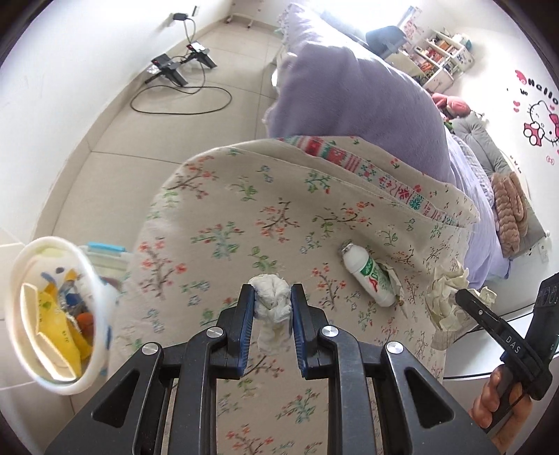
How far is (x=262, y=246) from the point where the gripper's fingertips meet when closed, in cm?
12.3

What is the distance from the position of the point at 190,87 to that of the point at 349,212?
0.992m

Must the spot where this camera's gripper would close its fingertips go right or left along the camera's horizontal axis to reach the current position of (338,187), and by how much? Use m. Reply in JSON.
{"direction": "right", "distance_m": 0.075}

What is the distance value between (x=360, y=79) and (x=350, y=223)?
176 millimetres

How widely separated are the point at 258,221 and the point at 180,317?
0.143 meters

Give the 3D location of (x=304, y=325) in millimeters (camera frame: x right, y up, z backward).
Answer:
(13, -38, -84)

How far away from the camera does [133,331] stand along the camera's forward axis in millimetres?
159

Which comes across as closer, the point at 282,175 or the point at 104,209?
the point at 282,175

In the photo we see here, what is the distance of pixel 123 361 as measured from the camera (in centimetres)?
14.2

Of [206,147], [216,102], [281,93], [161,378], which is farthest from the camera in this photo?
[216,102]

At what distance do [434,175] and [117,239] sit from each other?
0.678 metres

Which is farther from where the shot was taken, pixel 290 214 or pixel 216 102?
pixel 216 102

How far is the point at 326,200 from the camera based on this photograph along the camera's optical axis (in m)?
0.250

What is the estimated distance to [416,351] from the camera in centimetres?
29.1

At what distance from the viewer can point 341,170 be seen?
228 mm

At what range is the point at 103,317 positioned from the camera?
15.4 centimetres

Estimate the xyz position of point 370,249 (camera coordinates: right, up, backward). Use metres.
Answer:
(0.135, -0.019, -0.281)

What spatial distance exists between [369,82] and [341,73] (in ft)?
0.105

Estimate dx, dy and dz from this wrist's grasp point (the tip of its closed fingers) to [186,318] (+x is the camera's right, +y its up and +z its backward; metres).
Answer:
(-0.086, -0.046, -0.056)

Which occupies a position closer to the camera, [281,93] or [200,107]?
[281,93]

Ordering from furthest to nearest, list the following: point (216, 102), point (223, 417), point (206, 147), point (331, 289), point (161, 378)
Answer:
point (216, 102) → point (206, 147) → point (331, 289) → point (223, 417) → point (161, 378)

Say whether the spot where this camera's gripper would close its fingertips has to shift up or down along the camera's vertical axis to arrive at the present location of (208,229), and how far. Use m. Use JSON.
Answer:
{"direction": "up", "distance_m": 0.042}

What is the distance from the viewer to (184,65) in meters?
0.855

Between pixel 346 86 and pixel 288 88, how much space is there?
0.064 metres

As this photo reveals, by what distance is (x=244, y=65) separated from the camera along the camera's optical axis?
3.488 ft

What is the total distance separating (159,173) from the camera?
1.900 ft

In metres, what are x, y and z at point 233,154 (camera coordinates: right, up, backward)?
(-0.048, 0.096, -0.241)
